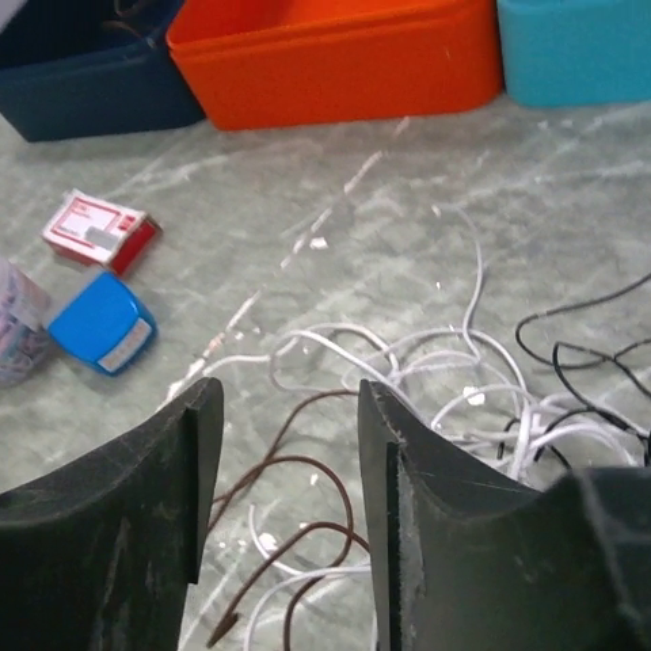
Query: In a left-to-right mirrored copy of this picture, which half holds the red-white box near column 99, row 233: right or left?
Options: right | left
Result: right
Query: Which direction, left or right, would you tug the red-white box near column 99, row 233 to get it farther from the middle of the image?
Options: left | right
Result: left
